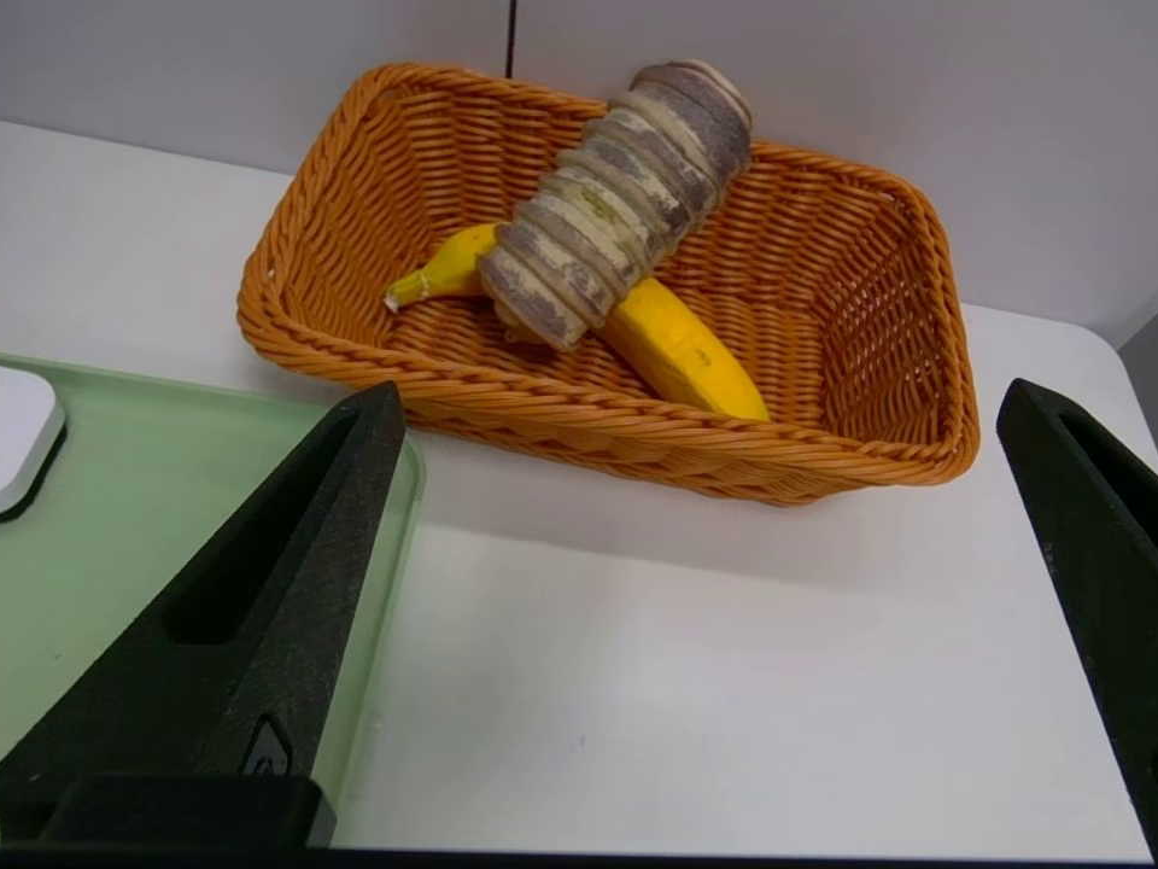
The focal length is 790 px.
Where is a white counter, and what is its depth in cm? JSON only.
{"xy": [697, 676], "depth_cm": 32.5}
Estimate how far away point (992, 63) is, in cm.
37.5
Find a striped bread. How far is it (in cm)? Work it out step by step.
Pixel: (614, 205)
Edges: (506, 319), (731, 83)
Size in the image = √((731 − 506)² + (319 − 83)²) = 326 px
Actual size ≈ 15.4 cm
Distance = focal length × actual size / size in the image = 790 × 15.4 / 326 = 37.3 cm
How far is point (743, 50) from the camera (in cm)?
37.6
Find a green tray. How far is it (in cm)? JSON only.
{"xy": [94, 581], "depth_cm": 30.0}
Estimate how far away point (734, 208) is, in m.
0.416
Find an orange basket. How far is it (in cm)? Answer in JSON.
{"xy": [890, 350], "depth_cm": 38.0}
